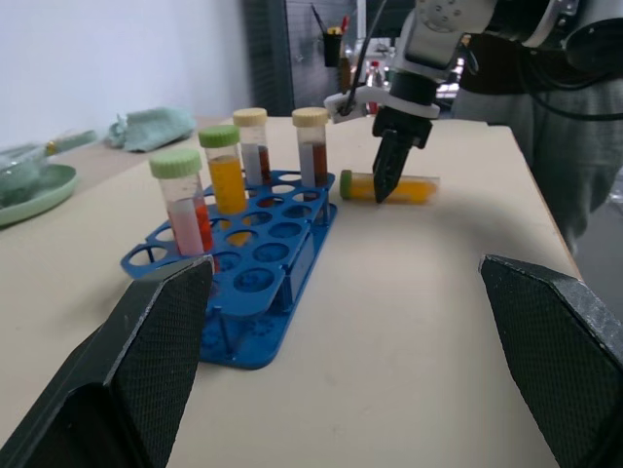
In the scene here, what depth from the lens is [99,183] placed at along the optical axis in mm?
578

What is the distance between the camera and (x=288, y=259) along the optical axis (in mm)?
276

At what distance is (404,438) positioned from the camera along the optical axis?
198mm

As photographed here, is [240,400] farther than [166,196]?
No

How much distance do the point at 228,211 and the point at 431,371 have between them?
217mm

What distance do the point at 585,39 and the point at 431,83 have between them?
129 millimetres

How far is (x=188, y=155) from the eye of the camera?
0.26 metres

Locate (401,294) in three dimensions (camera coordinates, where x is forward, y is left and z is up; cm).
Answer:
(30.3, -7.1, -4.5)

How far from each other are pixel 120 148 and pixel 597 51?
2.455 ft

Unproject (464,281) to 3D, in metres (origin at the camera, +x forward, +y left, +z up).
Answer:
(0.314, -0.126, -0.036)

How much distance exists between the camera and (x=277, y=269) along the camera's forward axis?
265mm

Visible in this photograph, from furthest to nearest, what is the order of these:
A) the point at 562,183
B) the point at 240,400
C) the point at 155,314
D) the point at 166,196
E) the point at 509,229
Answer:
the point at 562,183 > the point at 509,229 > the point at 166,196 > the point at 240,400 > the point at 155,314

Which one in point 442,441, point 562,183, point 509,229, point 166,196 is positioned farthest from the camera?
point 562,183

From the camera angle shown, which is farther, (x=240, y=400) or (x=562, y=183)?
(x=562, y=183)

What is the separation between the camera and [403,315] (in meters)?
0.28

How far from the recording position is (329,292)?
1.024 ft

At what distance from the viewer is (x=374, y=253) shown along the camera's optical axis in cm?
36.0

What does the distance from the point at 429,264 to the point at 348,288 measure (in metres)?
0.08

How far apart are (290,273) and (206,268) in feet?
0.59

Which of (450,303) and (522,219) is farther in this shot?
(522,219)

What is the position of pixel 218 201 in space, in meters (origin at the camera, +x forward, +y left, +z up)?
(0.349, 0.084, 0.033)

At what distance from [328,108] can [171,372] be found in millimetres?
399

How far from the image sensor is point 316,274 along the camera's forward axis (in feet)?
1.10
